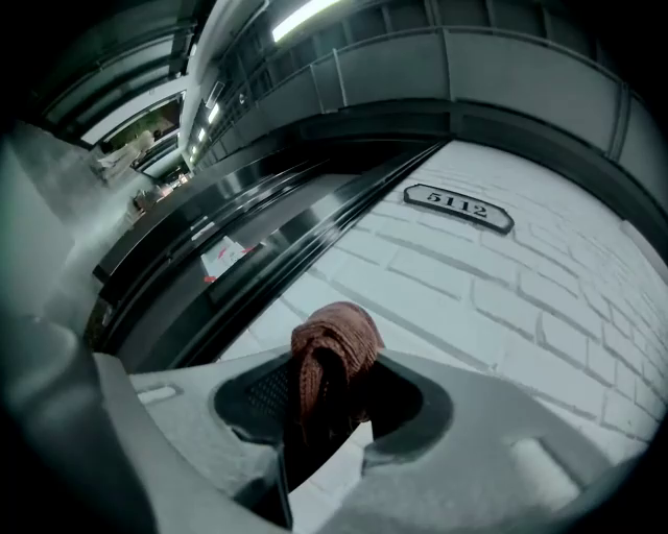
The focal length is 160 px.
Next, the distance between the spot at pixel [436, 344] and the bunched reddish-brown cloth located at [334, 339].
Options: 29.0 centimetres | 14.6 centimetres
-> 14.6 centimetres
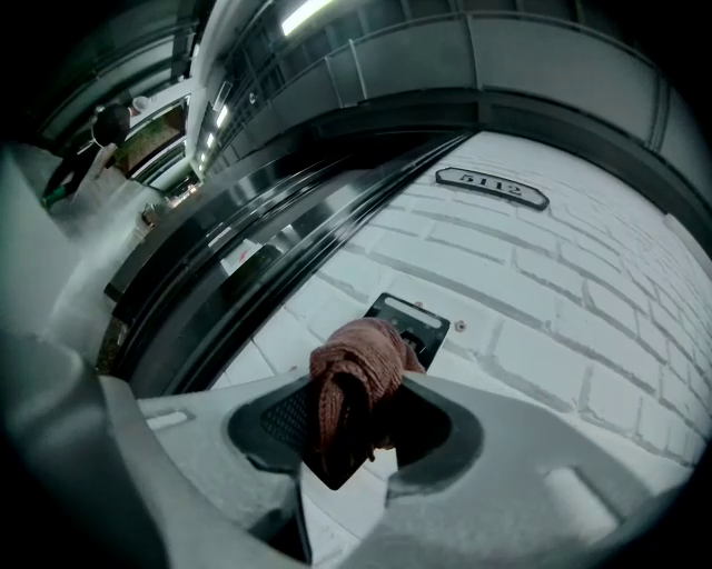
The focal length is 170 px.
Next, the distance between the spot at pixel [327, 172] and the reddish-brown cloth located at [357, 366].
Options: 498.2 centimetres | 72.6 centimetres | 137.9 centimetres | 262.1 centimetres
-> 137.9 centimetres
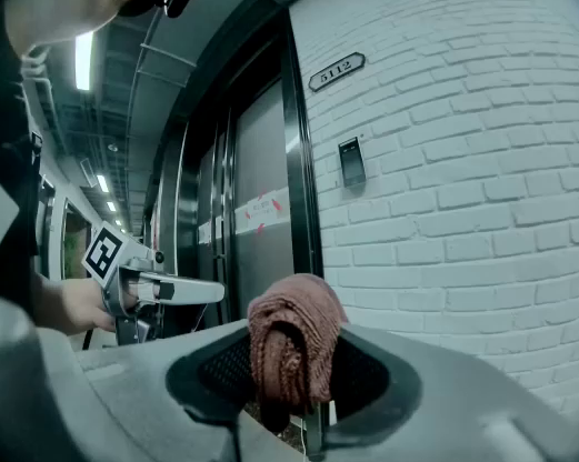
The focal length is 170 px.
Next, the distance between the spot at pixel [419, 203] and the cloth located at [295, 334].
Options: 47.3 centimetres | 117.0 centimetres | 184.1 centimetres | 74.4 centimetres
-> 47.3 centimetres
